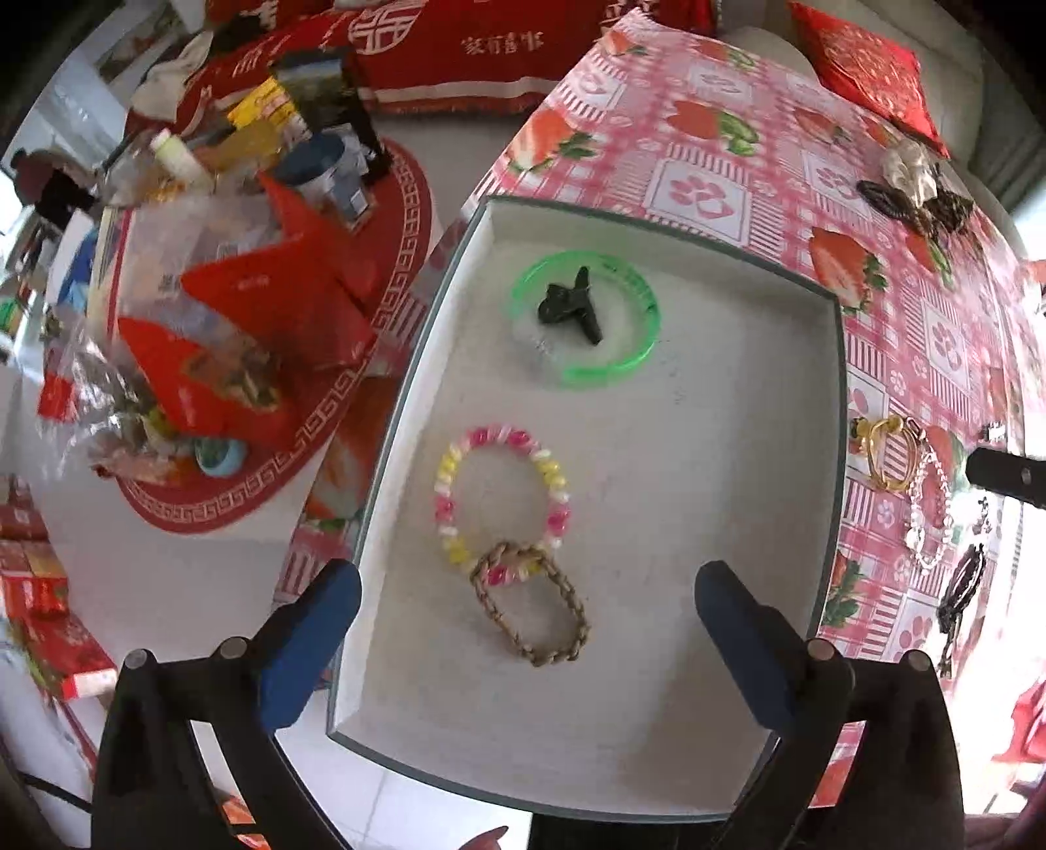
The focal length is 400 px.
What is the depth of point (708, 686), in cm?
16.5
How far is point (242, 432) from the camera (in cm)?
34.3
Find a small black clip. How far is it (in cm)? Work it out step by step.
Position in the image: (561, 305)
Edges: (537, 316), (593, 304)
Span in pixels = sqrt((593 - 537)^2 + (316 - 304)^2) = 57 px
Real span: about 2.9 cm
Distance from the camera = focal length * real span / span in pixels = 400 * 2.9 / 57 = 20.4 cm
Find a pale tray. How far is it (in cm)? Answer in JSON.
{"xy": [717, 452], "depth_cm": 18.8}
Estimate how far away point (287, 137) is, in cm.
38.5
